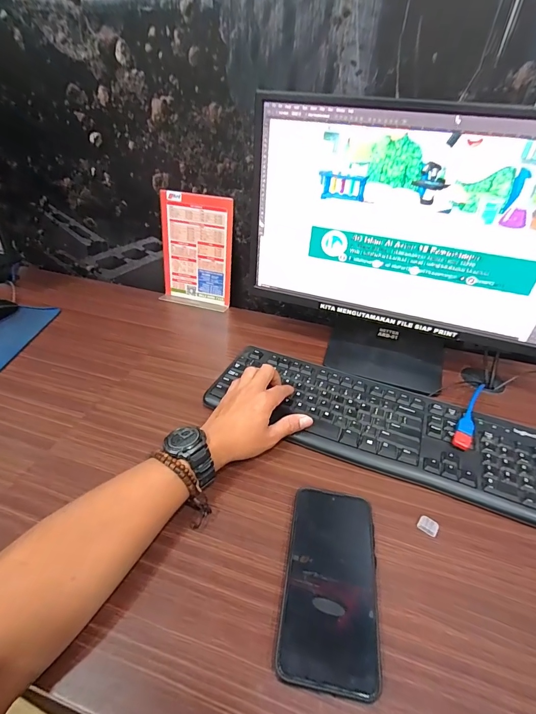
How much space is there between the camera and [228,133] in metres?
0.58

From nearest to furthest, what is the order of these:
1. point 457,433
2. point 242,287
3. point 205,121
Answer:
point 457,433 → point 205,121 → point 242,287

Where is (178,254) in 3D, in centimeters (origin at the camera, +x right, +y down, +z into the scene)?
(-18.5, -21.2, 71.6)

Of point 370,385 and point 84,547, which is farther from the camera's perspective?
point 370,385

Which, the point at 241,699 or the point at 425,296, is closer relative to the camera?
the point at 241,699

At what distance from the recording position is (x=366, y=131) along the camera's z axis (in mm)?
438

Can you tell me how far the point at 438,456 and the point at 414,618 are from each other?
177mm

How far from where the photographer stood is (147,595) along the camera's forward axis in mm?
304

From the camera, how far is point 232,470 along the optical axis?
411 millimetres

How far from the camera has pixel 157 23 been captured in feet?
1.73

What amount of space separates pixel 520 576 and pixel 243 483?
286mm

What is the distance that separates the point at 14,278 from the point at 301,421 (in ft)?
2.58

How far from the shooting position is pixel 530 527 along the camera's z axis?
14.47 inches

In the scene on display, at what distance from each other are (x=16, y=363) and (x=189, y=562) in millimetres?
438

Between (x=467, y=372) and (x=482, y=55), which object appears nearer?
(x=482, y=55)

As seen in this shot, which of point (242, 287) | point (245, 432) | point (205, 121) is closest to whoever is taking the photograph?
point (245, 432)

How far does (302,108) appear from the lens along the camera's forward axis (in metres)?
0.45

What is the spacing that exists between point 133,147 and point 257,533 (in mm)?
681

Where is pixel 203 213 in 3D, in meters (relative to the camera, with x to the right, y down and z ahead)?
(-0.124, -0.275, 0.663)

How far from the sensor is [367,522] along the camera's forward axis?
1.148 ft

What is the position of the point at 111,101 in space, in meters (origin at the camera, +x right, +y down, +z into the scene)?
(-0.275, -0.451, 0.609)

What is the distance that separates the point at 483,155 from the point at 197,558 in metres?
0.55

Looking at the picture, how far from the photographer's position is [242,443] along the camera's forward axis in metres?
0.39
